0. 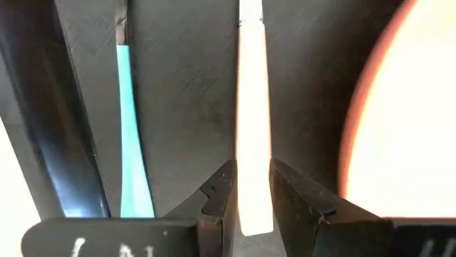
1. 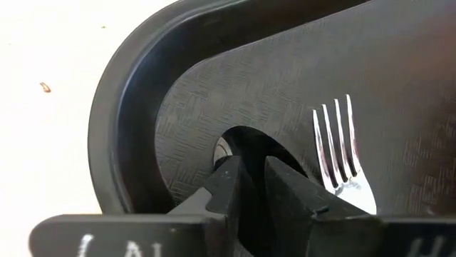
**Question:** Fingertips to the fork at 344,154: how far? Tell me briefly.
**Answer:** Around 5.3 cm, I'd say.

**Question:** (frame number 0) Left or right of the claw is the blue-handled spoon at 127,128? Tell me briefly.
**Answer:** From what I can see, left.

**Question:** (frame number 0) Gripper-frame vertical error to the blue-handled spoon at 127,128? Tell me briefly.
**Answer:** 1.6 cm up in the wrist view.

